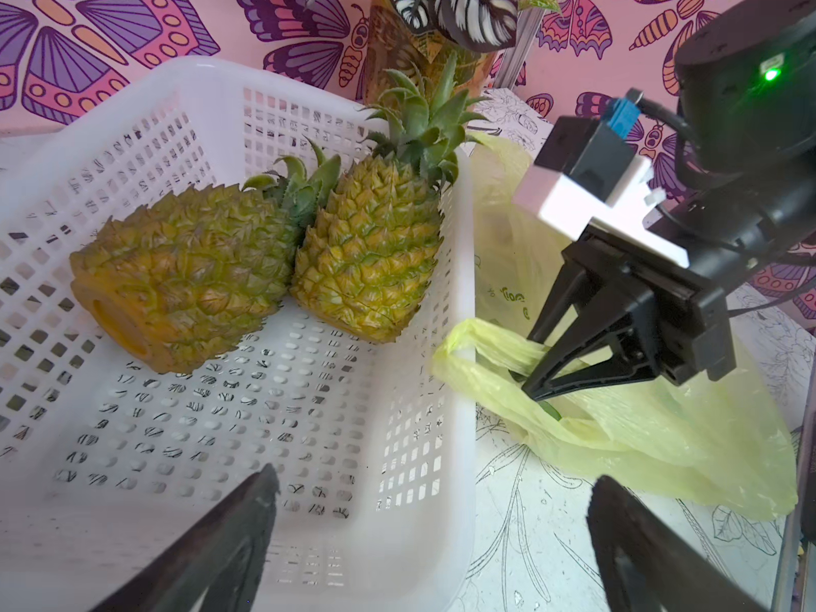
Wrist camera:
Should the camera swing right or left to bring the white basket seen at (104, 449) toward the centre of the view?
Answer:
left
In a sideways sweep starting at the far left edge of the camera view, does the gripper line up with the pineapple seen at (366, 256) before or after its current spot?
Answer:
before
